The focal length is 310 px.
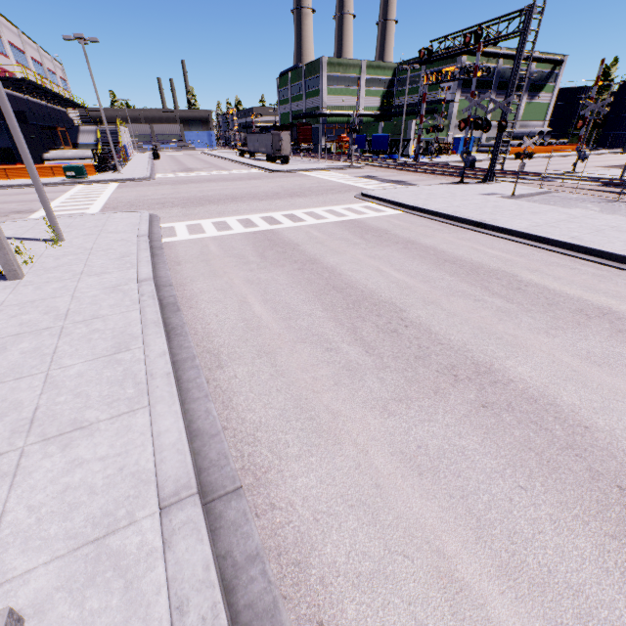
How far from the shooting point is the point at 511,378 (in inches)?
183

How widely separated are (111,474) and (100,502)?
273 mm

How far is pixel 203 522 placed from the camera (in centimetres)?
270

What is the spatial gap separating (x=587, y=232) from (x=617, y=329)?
6579 mm

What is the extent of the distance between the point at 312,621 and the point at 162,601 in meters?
1.11

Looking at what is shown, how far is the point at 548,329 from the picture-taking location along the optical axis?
19.1 feet

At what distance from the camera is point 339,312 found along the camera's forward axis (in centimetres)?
645

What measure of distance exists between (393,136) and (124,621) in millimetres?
63022

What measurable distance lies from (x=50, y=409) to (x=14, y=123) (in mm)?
9450

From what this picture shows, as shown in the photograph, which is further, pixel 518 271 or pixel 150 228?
pixel 150 228

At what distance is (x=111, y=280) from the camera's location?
7.39 meters

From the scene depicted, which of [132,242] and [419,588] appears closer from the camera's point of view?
[419,588]

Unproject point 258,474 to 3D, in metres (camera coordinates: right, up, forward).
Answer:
(-0.59, -1.74, 3.37)

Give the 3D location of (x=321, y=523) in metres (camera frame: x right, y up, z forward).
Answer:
(0.08, -1.98, 2.94)

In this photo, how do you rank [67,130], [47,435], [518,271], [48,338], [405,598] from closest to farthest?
1. [405,598]
2. [47,435]
3. [48,338]
4. [518,271]
5. [67,130]

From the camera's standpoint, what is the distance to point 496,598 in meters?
2.45

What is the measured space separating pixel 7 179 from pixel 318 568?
38060 mm

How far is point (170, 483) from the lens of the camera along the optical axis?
3.00 metres

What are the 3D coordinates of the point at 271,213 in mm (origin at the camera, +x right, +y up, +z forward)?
(-1976, 4718, 14875)

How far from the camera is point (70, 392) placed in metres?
4.12

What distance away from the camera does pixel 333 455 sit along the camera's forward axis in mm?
3568

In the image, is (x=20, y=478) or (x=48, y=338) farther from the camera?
(x=48, y=338)

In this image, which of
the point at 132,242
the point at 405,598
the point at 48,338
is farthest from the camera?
the point at 132,242
